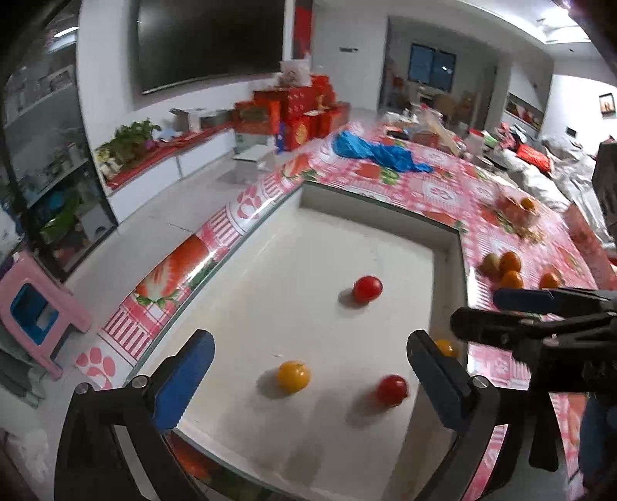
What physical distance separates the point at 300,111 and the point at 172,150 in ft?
4.091

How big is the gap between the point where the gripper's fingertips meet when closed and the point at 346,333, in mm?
67

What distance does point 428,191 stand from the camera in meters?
0.386

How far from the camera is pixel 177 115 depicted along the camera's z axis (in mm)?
1301

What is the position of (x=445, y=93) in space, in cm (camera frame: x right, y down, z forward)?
(284.0, -357.6, 344.2)

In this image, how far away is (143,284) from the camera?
0.163 m

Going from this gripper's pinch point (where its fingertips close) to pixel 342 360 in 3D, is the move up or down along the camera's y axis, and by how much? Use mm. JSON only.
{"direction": "down", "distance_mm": 39}

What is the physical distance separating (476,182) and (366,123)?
300.1 centimetres

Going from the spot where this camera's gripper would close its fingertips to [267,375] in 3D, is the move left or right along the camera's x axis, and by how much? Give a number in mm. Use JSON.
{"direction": "left", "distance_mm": 31}

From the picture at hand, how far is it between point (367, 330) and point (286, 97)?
6.565 feet

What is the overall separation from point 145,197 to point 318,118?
176.1 centimetres

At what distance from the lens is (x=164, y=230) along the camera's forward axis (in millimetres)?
1099

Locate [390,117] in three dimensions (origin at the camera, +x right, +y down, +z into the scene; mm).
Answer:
(433, -797, 1066)

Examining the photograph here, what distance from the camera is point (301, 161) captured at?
14.14 inches

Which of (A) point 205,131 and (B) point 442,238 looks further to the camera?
(A) point 205,131

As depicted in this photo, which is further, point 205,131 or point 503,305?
point 205,131

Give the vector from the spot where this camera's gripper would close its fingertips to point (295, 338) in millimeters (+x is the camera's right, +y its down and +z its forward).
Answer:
(-11, 24, 50)

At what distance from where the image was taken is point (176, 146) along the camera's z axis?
1.239 metres

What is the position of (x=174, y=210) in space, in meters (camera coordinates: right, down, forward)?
(-0.806, -0.312, 1.216)

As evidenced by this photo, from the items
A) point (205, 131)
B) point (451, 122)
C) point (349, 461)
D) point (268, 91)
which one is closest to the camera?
point (349, 461)

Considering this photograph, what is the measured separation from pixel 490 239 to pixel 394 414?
31.7 cm

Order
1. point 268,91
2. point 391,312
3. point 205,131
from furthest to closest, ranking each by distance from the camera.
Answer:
point 268,91
point 205,131
point 391,312

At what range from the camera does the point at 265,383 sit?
15.3cm

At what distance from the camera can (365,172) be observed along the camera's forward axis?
0.415 m

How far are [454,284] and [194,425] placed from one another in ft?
0.859

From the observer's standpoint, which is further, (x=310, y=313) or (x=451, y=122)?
(x=451, y=122)

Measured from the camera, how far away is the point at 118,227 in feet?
3.428
